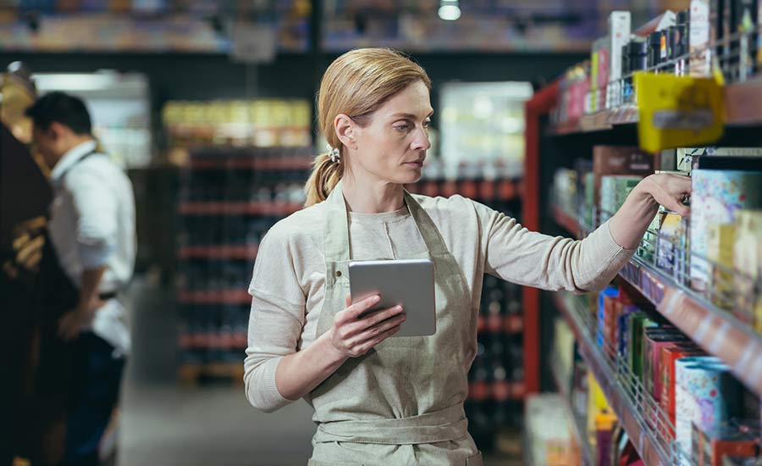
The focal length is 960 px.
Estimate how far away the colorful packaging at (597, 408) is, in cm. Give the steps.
Opposite edges: (592, 371), (591, 444)
True size ≈ 25.7 cm
Apparent size = sqrt((592 - 591)^2 + (444 - 371)^2) = 73 px
Distance from the camera = focal length * true size / apparent size = 960 * 25.7 / 73 = 338.0 cm
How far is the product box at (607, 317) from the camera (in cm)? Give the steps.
Opposite edges: (609, 286), (604, 348)
True size ≈ 20.1 cm
Apparent size = sqrt((609 - 604)^2 + (348 - 286)^2) = 62 px
Distance from the camera = focal length * true size / apparent size = 960 * 20.1 / 62 = 311.2 cm
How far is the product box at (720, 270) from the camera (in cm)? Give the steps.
Opposite edges: (723, 223), (720, 307)
True size ≈ 13.7 cm
Apparent size = sqrt((723 - 720)^2 + (307 - 223)^2) = 84 px
Distance from the camera = focal length * true size / apparent size = 960 * 13.7 / 84 = 156.6 cm
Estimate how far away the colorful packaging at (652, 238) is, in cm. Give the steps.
Opposite edges: (666, 211), (643, 259)
True size ≈ 12.4 cm
Apparent size = sqrt((666 - 643)^2 + (259 - 211)^2) = 53 px
Distance from the camera = focal length * true size / apparent size = 960 * 12.4 / 53 = 224.6 cm
